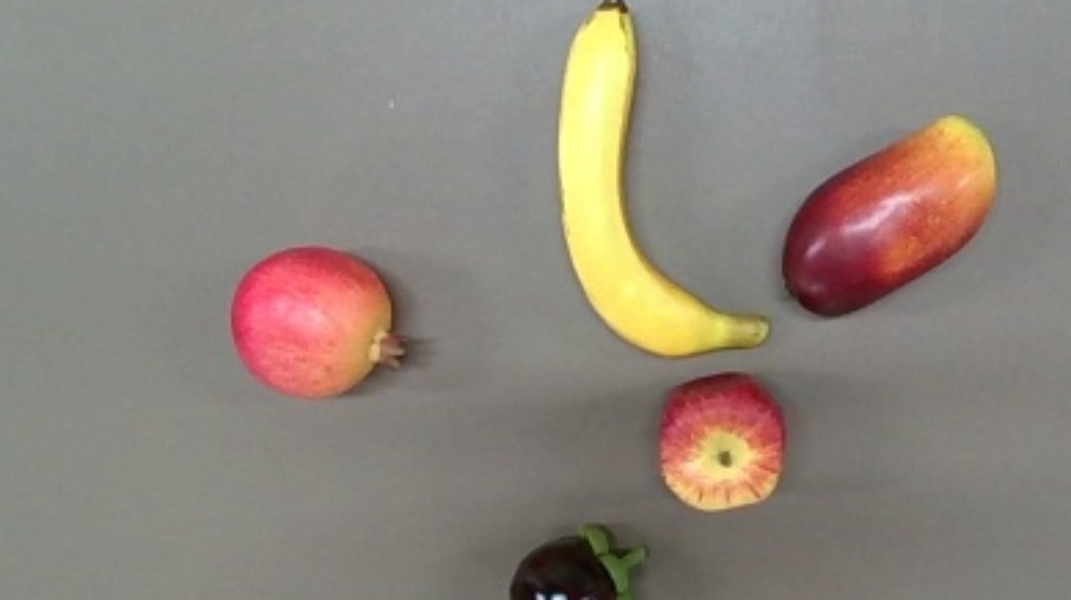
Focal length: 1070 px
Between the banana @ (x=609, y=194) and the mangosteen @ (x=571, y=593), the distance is 20 cm.
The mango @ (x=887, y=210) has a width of 6 cm.
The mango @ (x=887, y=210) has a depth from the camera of 51 cm.
